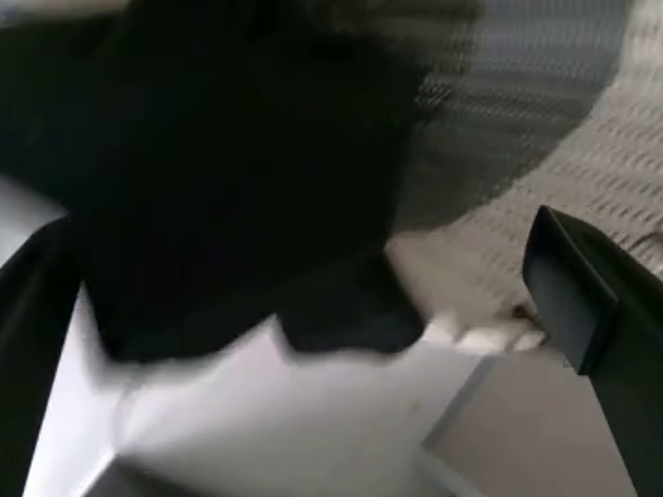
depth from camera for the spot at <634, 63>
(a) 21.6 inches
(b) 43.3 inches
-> a
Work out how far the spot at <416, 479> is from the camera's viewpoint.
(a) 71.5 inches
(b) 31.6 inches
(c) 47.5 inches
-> c
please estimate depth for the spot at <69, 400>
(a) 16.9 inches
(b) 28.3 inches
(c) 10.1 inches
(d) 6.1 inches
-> b
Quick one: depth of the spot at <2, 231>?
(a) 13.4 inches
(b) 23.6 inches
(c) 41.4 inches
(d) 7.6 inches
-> b
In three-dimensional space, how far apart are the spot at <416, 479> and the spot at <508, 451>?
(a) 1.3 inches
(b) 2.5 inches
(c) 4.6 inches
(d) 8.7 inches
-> d
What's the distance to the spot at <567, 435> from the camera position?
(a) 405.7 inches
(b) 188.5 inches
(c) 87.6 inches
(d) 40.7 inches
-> d
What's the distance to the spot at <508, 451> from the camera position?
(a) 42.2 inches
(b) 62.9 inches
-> a
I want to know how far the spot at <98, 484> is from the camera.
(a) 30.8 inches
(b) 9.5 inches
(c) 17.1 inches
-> a
